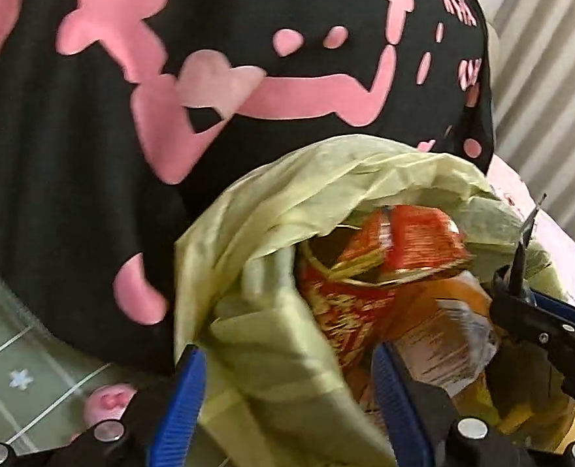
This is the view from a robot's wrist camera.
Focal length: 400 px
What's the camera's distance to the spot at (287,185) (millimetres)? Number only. 207
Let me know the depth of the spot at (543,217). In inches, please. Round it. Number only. 54
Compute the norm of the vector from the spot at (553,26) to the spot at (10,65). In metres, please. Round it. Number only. 2.01
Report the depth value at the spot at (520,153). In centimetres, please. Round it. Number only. 171
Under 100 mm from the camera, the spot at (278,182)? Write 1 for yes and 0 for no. 0
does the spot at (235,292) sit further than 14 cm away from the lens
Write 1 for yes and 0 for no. 1
